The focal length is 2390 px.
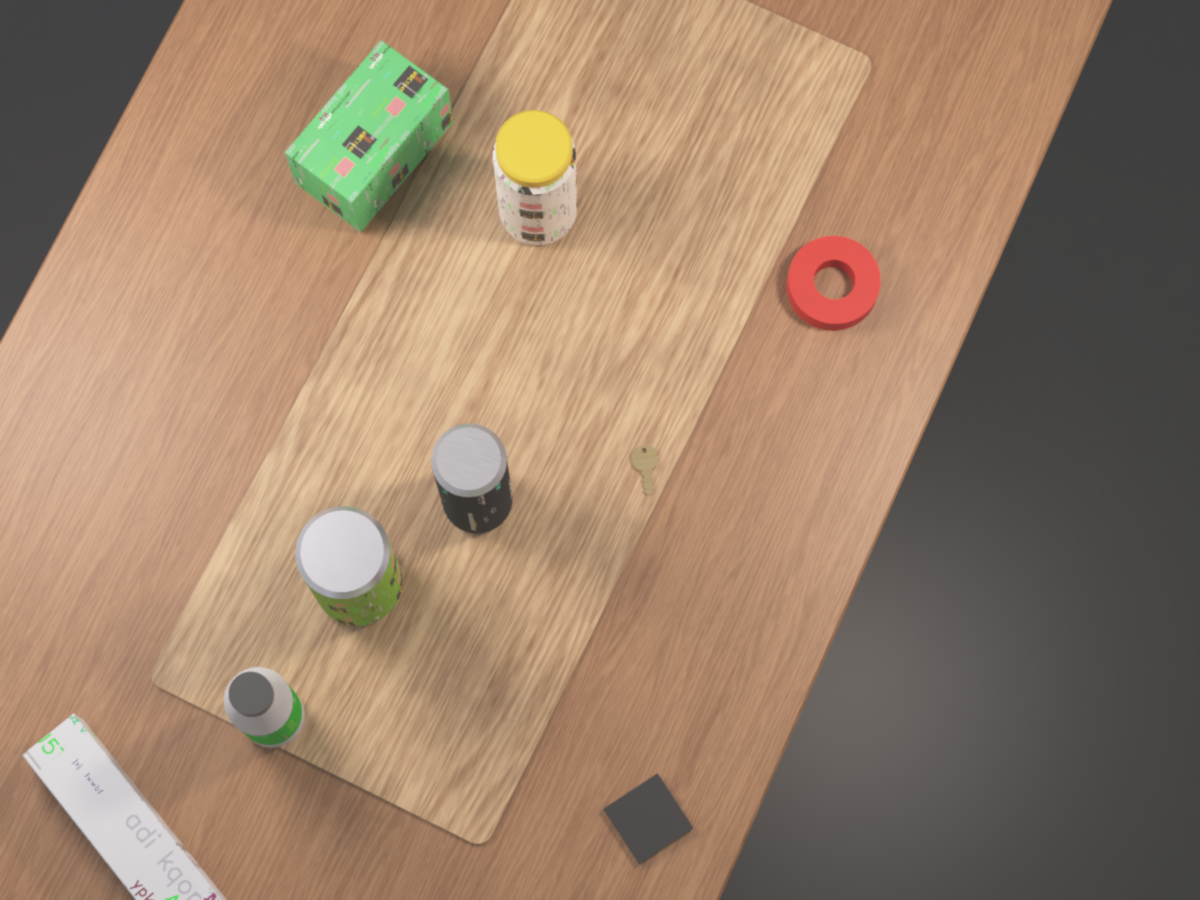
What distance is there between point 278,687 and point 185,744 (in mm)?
130

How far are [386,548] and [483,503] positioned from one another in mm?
78

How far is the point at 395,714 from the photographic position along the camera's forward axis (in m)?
1.762

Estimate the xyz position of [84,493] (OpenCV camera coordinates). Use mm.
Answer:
(-389, 33, 1804)

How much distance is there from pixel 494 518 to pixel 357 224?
10.22 inches

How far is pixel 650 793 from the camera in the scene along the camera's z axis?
1746mm

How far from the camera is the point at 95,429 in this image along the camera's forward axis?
5.957 ft

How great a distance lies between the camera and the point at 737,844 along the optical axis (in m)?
1.743

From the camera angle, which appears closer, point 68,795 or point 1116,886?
point 68,795

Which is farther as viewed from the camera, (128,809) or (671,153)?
(671,153)

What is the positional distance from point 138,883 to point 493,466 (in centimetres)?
39.2

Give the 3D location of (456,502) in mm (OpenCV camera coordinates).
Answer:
(-102, 37, 1694)

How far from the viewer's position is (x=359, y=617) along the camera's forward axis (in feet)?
5.704

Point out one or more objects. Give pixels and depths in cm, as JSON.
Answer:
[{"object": "can", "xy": [472, 478], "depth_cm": 166.7}, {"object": "box", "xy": [370, 136], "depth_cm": 179.6}]

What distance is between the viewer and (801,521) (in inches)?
70.87

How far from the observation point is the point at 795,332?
1835mm

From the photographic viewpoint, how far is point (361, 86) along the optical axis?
1.806m

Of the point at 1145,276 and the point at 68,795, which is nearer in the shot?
the point at 68,795
